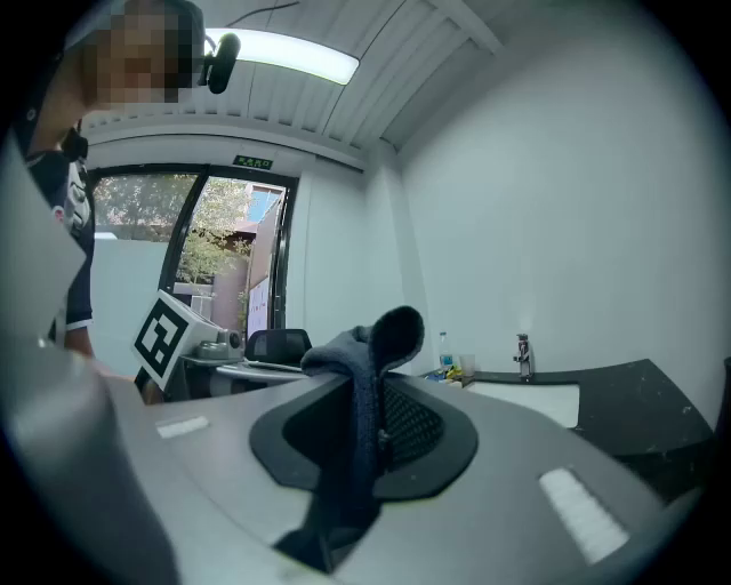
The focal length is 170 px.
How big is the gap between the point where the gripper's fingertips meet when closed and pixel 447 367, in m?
0.790

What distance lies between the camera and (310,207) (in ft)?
4.110

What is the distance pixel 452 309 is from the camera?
2.946ft

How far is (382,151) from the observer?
1427 mm

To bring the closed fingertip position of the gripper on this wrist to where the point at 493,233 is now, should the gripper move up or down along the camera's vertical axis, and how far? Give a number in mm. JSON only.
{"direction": "up", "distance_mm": 321}

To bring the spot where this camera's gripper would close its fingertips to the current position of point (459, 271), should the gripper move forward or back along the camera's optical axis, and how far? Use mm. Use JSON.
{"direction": "forward", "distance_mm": 774}

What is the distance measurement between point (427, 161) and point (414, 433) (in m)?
1.576

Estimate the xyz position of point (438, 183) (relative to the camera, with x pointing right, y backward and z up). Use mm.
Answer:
(498, -1045, 729)

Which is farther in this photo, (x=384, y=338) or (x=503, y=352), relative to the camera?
(x=503, y=352)

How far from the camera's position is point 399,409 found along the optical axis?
0.261 feet

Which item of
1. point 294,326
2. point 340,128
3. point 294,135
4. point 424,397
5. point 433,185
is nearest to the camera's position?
point 424,397

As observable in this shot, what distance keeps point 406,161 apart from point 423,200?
22.45 inches

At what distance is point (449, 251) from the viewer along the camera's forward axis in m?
0.949

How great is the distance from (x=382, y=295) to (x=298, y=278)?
556mm

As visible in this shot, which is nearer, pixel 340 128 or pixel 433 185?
pixel 433 185

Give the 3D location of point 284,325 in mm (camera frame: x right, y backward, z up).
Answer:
(-480, -950, -219)

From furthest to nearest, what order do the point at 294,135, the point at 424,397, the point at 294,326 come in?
the point at 294,135 → the point at 294,326 → the point at 424,397

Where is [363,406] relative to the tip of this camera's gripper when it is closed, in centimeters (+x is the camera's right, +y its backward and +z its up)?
(0.5, 1.3, -1.9)

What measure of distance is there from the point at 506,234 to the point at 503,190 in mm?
242

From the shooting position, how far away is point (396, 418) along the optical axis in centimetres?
8.1

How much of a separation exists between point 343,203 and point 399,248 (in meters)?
0.706

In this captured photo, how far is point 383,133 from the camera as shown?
1443mm

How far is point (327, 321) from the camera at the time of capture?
1065mm

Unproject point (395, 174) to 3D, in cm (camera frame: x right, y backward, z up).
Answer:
(26.2, -136.9, 101.7)

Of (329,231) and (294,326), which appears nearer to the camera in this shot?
(294,326)

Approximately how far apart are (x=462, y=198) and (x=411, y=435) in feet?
3.781

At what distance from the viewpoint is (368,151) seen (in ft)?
5.259
